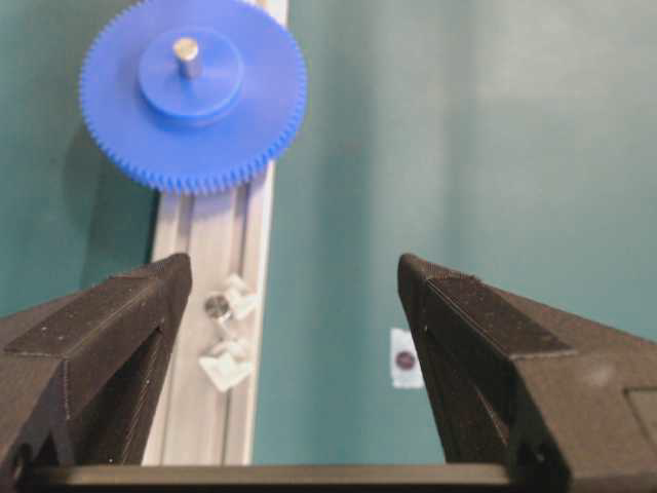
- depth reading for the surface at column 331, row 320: 36 cm
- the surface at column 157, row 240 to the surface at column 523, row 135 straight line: 23 cm
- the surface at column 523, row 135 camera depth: 41 cm
